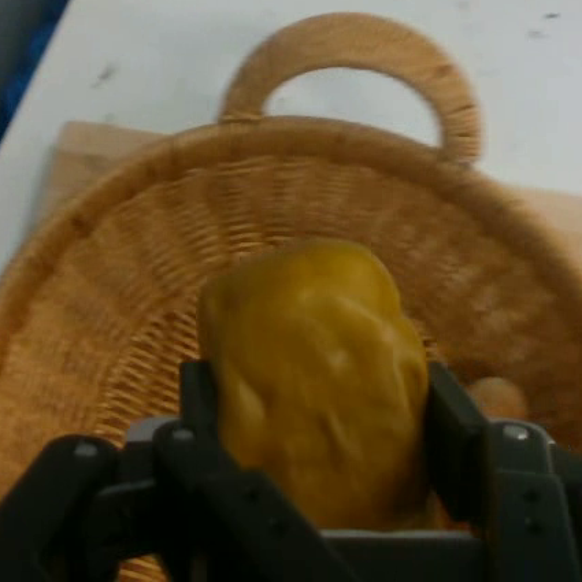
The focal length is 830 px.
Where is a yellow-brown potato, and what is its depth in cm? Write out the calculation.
Pixel: (319, 377)
Edge pixels: (220, 410), (428, 375)
Size in pixels = sqrt((428 - 220)^2 + (410 - 375)^2) = 211 px
Physical size: about 4.2 cm
Depth = focal length * physical size / size in pixels = 830 * 4.2 / 211 = 16.5 cm
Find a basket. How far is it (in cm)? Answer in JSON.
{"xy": [78, 336], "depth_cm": 37.8}
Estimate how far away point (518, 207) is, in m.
0.349
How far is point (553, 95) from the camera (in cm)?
46.6
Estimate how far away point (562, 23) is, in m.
0.484
